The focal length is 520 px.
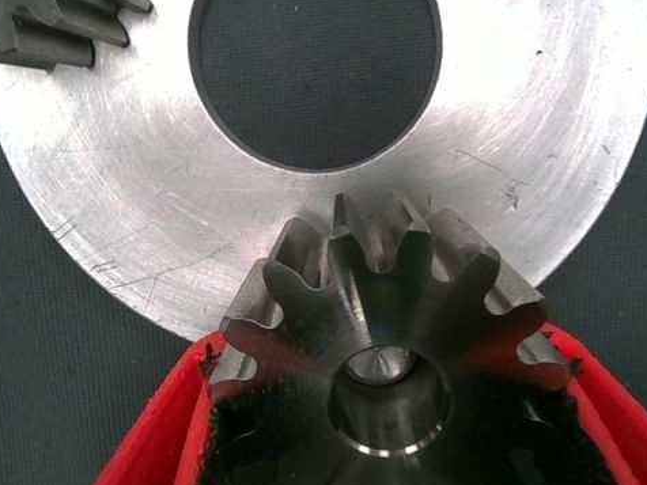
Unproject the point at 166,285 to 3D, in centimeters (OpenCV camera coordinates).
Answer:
(-3.5, 1.0, 11.9)

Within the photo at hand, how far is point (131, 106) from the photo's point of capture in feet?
0.36

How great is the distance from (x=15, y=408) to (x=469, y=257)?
0.12 metres

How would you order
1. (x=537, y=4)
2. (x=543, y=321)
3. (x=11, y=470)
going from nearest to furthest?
(x=543, y=321), (x=537, y=4), (x=11, y=470)

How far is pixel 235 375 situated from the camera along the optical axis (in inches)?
2.86

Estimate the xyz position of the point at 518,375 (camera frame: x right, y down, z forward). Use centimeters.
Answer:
(2.6, 1.8, 7.1)

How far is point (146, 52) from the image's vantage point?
10.5 centimetres

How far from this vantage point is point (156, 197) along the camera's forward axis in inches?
4.47

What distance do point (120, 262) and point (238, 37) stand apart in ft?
0.18

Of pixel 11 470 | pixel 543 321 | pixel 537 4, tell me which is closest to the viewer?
pixel 543 321

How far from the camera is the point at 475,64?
10.5cm

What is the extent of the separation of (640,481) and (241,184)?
3.35 inches

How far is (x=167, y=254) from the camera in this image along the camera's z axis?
117 mm

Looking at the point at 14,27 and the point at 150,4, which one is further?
the point at 150,4

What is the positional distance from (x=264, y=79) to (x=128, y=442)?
7.7 centimetres

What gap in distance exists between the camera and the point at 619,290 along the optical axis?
12.3cm

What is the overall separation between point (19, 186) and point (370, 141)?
0.08 meters

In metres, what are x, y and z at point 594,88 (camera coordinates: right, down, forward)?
(0.057, -0.032, 0.105)

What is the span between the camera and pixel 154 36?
105 mm

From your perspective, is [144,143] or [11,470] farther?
[11,470]

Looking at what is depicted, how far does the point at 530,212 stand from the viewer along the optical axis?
4.41 inches

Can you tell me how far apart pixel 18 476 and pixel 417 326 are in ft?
0.41

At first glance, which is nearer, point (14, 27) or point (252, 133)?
point (14, 27)
